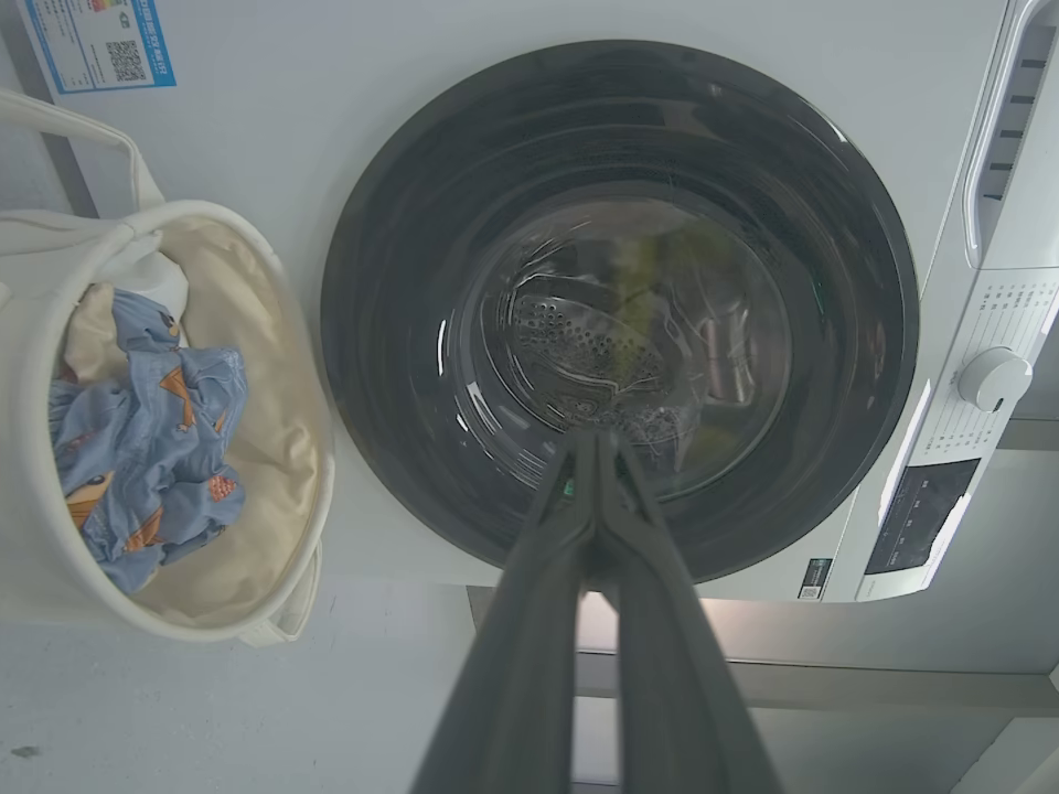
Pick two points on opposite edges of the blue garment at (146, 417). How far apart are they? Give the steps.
Physical span ≈ 19.8 cm
Endpoints: (141, 586), (150, 301)
Apparent span = √((150 - 141)² + (586 - 301)²) = 285 px
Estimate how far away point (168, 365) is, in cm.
35.6
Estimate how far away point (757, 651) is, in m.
2.217
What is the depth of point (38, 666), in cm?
43.4
